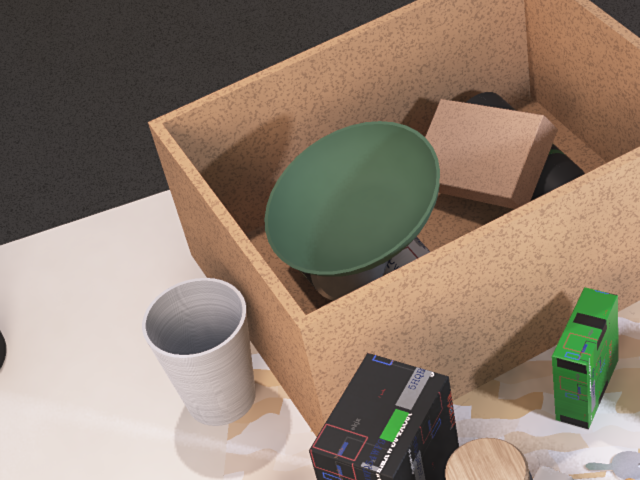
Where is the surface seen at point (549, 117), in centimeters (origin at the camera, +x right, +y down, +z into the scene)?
(23.4, -12.5, 136.7)

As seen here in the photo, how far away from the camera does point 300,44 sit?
289.1cm

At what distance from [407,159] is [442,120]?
0.15m

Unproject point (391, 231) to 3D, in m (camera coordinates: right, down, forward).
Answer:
(0.059, -0.007, 1.113)

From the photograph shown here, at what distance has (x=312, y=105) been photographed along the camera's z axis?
1.26 meters

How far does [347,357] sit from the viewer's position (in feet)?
3.40

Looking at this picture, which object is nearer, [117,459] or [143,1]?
[117,459]

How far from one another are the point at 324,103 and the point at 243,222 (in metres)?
0.14

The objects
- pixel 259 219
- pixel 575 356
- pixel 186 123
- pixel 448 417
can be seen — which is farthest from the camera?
pixel 259 219

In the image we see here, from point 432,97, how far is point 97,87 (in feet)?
5.54

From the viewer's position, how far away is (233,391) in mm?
1127

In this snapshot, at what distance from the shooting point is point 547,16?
4.210ft

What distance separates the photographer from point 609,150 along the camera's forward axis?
4.234ft

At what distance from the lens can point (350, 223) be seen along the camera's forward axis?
3.733ft

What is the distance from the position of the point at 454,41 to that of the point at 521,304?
31.7 centimetres

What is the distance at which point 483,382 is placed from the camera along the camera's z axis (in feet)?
3.75

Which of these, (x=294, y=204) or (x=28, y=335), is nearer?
(x=294, y=204)
